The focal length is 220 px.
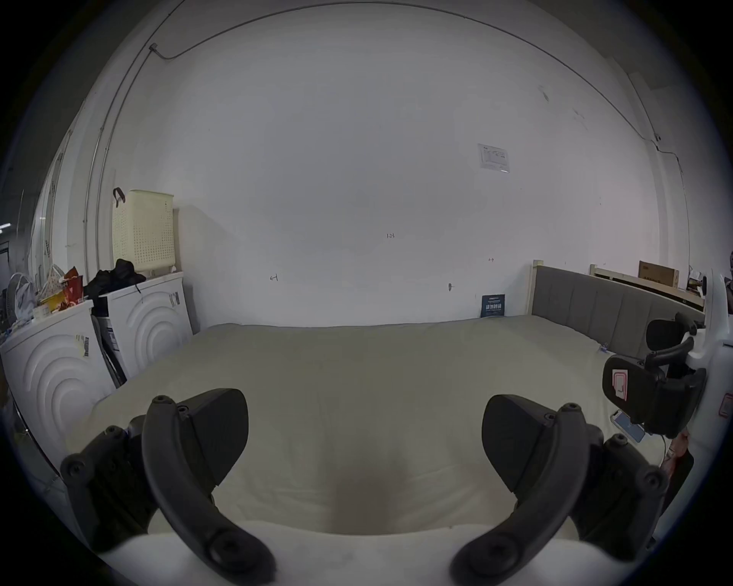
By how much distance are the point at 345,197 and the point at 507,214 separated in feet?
3.179

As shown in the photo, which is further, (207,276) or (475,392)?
(207,276)

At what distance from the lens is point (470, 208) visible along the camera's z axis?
1.078m

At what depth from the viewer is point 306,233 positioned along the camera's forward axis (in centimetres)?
108.6

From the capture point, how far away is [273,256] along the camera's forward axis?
1.105 m

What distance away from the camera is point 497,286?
1178 mm

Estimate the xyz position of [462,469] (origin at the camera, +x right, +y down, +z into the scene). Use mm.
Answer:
(187, 345, 304)

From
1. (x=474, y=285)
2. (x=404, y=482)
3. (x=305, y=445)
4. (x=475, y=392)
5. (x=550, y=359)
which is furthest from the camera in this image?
(x=474, y=285)

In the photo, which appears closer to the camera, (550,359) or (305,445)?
(305,445)

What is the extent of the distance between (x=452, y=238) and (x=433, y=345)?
61.6 centimetres

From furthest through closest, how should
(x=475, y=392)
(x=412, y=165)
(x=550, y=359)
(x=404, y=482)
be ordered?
(x=412, y=165) → (x=550, y=359) → (x=475, y=392) → (x=404, y=482)

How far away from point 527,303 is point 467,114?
1280 mm

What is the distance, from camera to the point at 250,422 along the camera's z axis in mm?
434

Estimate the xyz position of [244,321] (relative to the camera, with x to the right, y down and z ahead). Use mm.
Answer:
(-748, 169, 1176)

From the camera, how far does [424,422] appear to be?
17.87 inches

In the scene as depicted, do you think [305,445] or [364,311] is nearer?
[305,445]

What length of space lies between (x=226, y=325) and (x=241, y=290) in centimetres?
23.5

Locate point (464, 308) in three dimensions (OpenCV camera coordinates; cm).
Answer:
(57.3, 8.3, 119.8)

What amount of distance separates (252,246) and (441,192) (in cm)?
109.2

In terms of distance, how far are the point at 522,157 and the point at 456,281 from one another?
3.266 feet

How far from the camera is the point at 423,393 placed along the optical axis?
0.564 metres

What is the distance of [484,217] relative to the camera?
109.0 cm

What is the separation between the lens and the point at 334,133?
97.0cm
